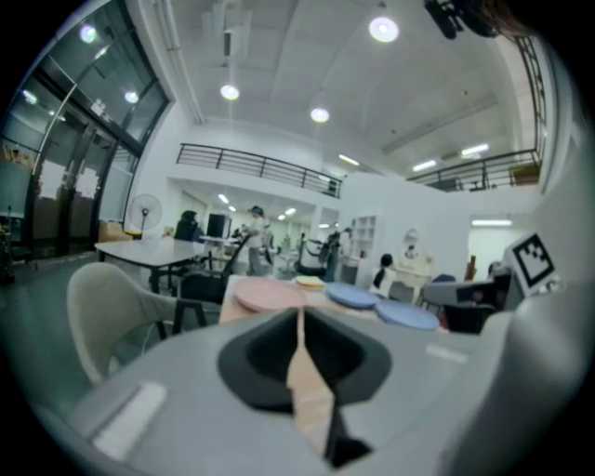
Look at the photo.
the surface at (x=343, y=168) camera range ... 6.72 meters
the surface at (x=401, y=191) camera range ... 2.69 meters
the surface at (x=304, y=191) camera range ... 4.57 meters
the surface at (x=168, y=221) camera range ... 3.73 meters
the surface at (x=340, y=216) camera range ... 4.84 meters
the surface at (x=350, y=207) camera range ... 4.41 meters
